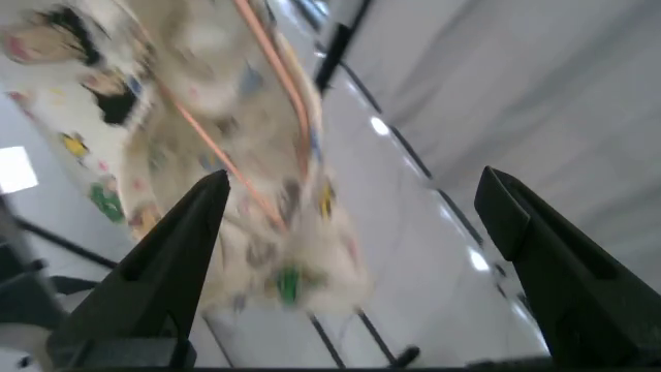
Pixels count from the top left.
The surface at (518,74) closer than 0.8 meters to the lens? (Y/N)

N

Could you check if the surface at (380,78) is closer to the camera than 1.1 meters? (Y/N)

N

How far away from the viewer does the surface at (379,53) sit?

1.61 meters

